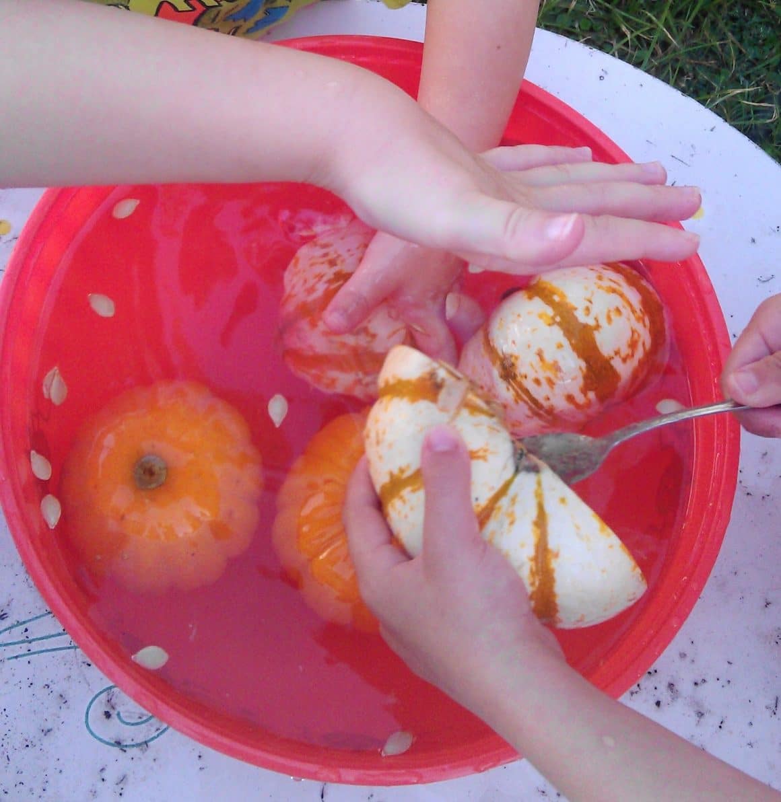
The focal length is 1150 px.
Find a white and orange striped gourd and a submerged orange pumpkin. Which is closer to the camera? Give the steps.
White and orange striped gourd: pixel (499, 495), depth ≈ 43.3 cm
Submerged orange pumpkin: pixel (322, 523), depth ≈ 52.1 cm
Compare the depths: 43.3 < 52.1
Closer: white and orange striped gourd
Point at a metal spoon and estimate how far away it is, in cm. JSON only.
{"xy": [596, 449], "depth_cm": 46.5}
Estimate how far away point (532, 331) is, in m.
0.488
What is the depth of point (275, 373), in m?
0.562
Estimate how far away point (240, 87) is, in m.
0.400
